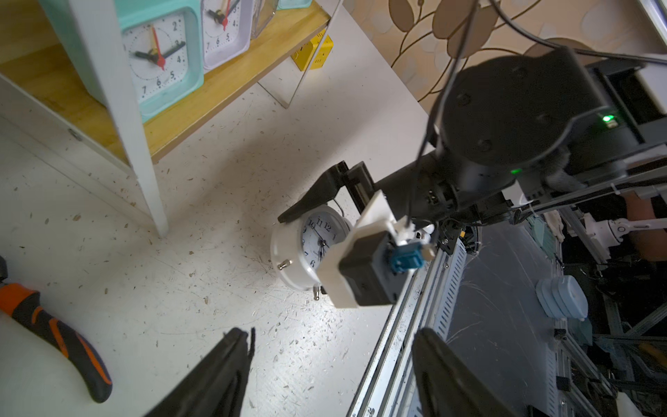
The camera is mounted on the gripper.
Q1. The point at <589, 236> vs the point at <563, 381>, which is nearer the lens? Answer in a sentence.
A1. The point at <563, 381> is closer to the camera.

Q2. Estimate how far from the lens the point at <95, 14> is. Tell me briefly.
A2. Maybe 6.7 centimeters.

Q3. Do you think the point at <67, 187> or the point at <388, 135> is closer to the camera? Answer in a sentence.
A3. The point at <67, 187> is closer.

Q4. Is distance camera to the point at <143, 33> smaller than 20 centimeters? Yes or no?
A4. Yes.

